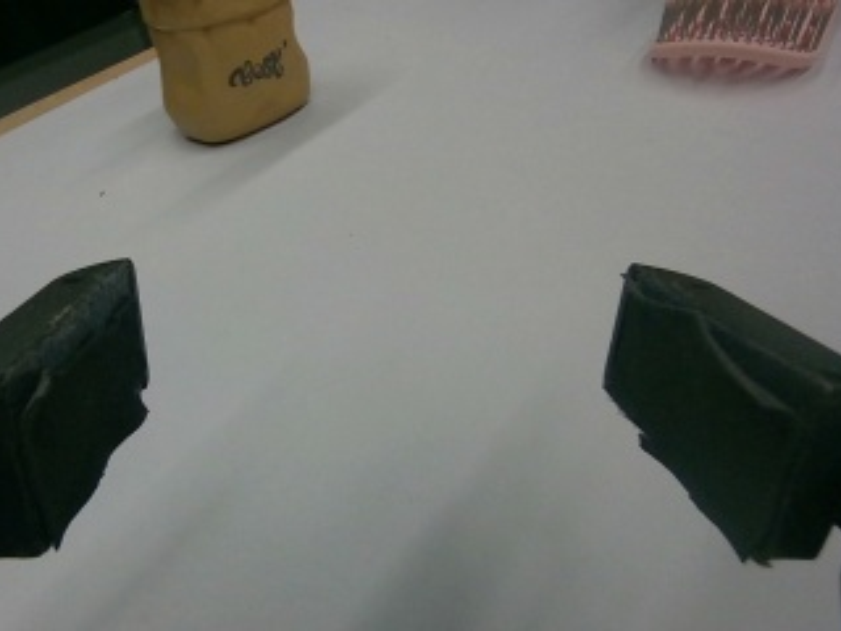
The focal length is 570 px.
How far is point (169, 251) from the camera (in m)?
0.249
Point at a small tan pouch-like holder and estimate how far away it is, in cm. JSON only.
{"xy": [224, 40], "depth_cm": 28.0}
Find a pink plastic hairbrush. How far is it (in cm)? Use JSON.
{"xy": [747, 38], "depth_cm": 26.9}
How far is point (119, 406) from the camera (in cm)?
9.1
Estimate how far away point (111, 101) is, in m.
0.396
